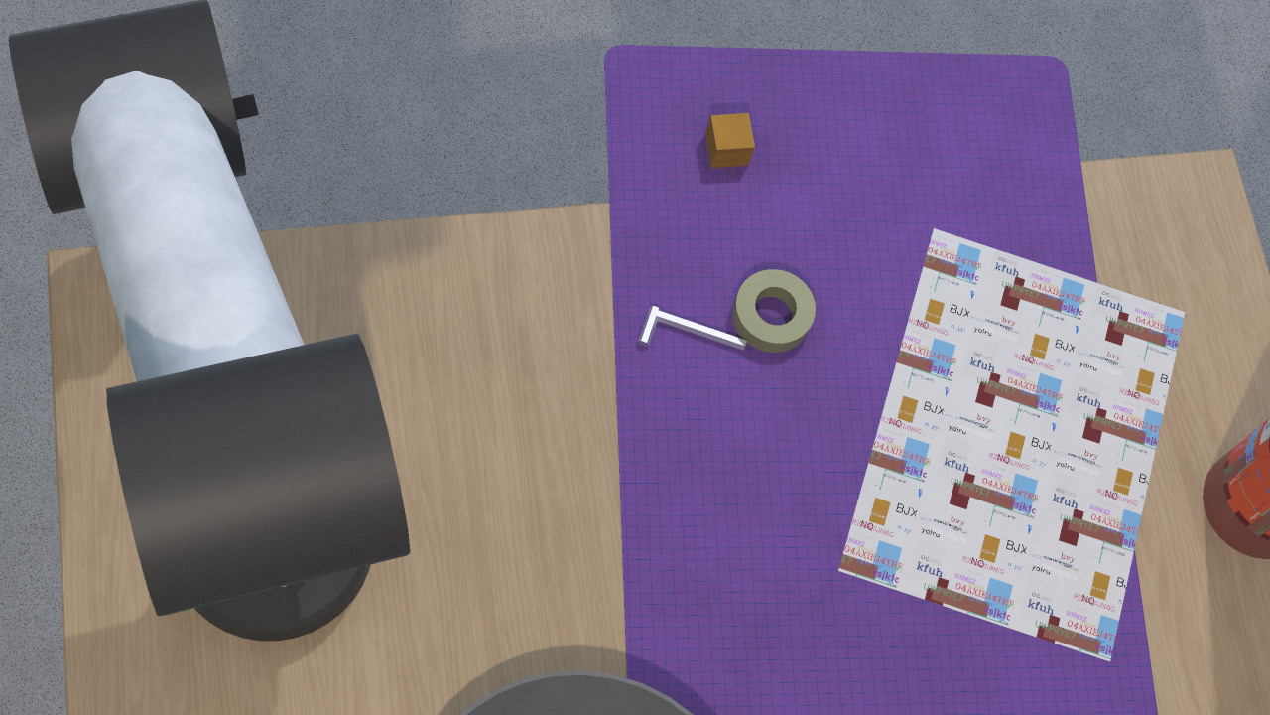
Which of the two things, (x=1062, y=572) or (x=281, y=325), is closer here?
(x=281, y=325)

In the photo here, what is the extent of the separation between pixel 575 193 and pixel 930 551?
2.967 feet

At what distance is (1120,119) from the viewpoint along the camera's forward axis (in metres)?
2.33

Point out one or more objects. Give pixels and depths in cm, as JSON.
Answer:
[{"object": "hex key", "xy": [686, 326], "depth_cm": 145.7}]

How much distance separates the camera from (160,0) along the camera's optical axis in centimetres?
224.2

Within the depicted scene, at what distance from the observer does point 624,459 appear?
141.9cm

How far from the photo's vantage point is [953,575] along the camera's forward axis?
4.639ft

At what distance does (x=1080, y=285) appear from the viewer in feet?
4.97

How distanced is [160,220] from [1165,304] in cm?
85.4

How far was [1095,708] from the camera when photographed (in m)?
1.39

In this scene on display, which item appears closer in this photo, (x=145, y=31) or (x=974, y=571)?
(x=145, y=31)

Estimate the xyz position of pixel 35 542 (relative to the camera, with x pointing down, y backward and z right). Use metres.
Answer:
(0.192, -1.987, -0.624)

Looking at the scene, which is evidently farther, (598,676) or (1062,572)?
(1062,572)

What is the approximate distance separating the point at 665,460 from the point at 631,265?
0.525 feet

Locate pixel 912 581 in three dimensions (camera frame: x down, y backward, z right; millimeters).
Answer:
(165, -1409, 204)

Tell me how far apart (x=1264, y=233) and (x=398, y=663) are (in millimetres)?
1370

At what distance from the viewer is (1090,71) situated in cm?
235.0

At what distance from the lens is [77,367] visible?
1399mm
